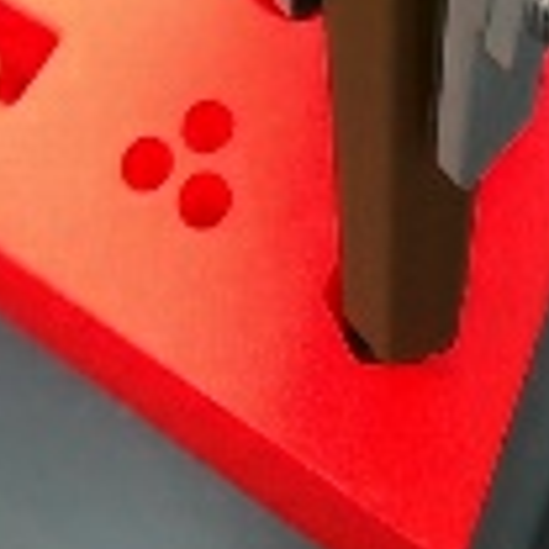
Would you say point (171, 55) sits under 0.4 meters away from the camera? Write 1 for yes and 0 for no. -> 1
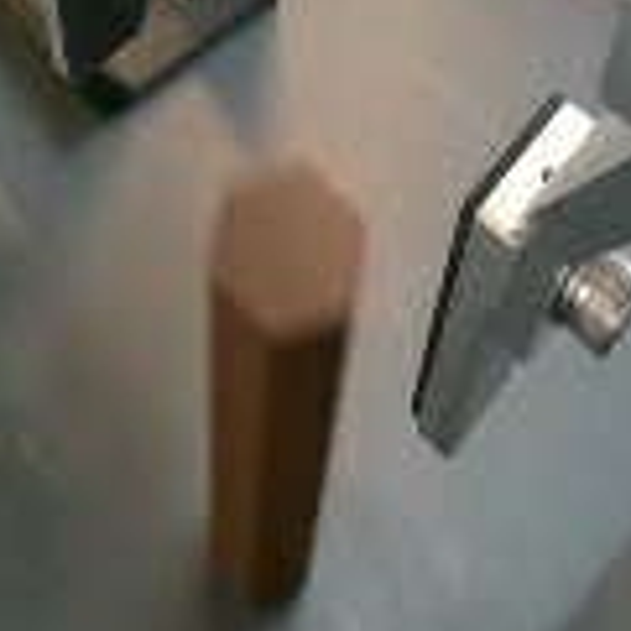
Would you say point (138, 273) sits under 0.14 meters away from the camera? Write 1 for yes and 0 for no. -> 0
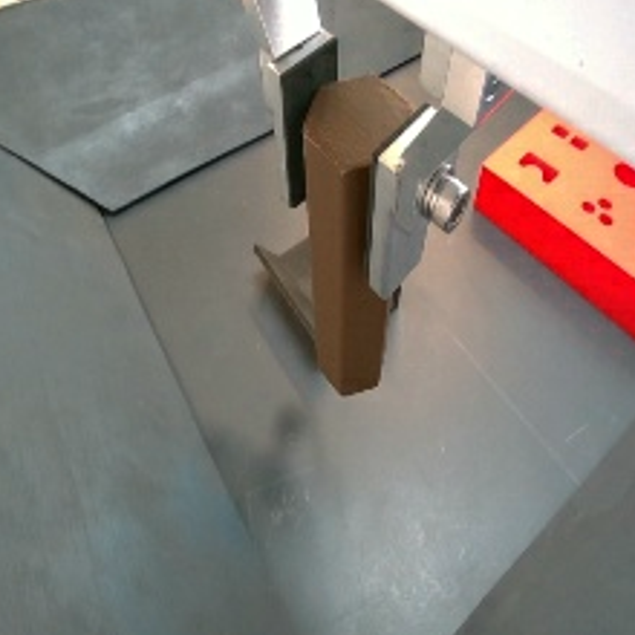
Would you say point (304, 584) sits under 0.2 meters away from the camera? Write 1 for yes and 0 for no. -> 0
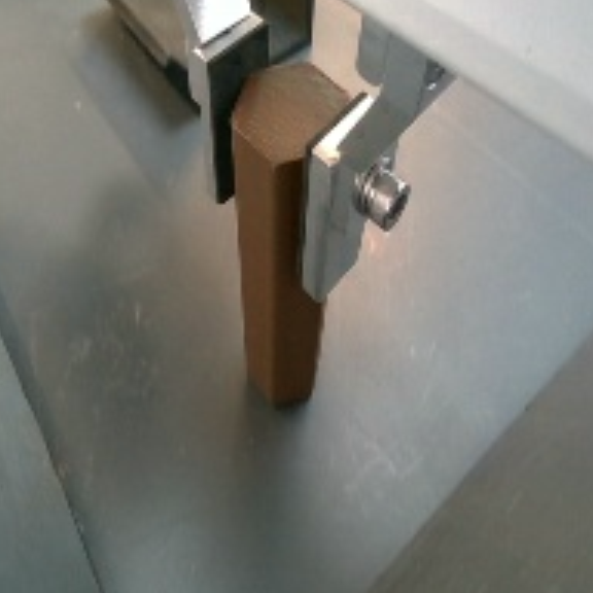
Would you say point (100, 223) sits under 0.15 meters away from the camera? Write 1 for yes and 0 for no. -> 0
